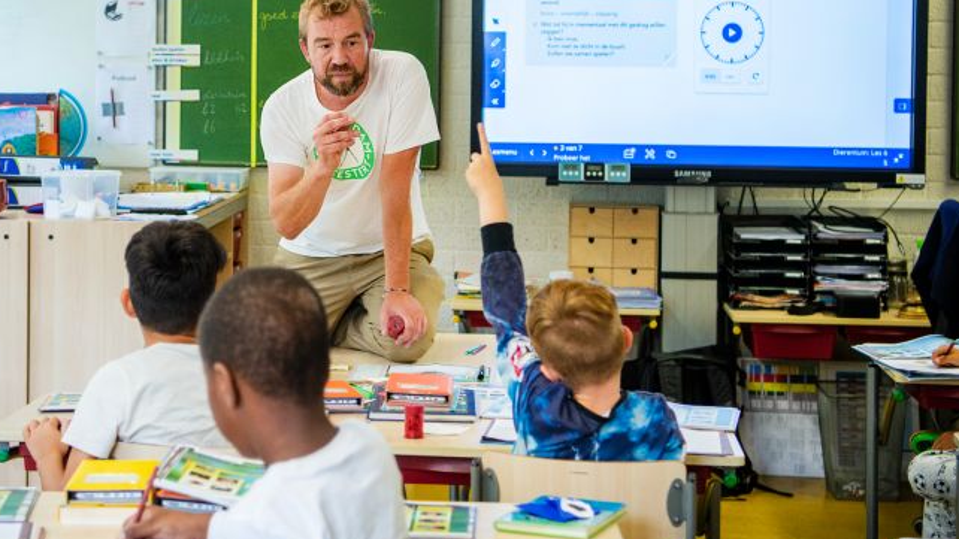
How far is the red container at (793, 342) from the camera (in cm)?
495.3
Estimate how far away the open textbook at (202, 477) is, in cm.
210.5
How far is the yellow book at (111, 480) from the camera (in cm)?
226.2
